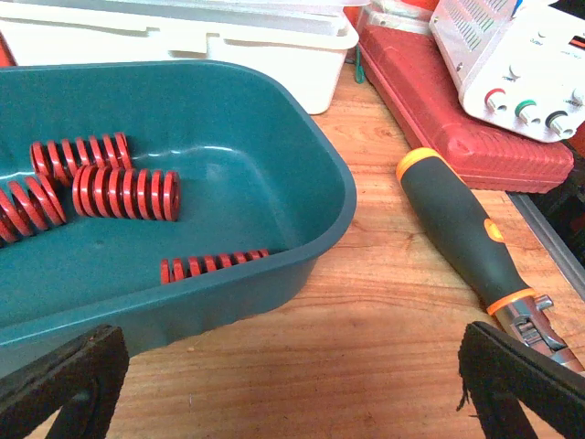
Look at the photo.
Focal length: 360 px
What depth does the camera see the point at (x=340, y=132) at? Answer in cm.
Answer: 31 centimeters
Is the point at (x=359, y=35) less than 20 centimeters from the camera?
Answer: no
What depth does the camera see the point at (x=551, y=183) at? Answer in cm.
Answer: 29 centimeters
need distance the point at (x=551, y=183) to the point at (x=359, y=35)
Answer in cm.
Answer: 26 centimeters
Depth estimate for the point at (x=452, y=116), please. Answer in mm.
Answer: 274 millimeters
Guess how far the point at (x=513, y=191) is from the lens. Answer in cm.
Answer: 30 centimeters
